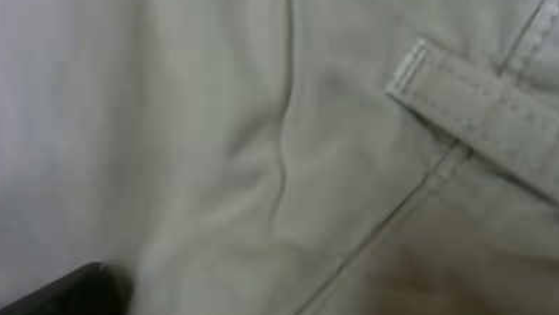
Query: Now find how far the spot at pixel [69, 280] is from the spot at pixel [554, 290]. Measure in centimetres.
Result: 8.6cm
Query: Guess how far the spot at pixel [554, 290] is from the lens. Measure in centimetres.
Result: 7.7cm
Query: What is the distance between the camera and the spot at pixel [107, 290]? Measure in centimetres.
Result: 9.9cm
